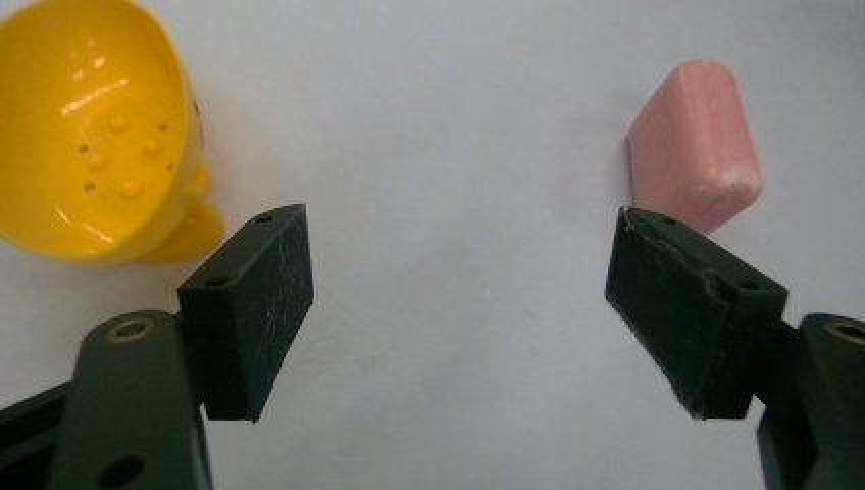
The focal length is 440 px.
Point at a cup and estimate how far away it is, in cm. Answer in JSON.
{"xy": [96, 133], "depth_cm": 18.7}
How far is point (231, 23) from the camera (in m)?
0.262
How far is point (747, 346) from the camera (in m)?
0.073
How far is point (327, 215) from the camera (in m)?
0.208
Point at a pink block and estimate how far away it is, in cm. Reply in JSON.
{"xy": [694, 148], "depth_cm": 18.4}
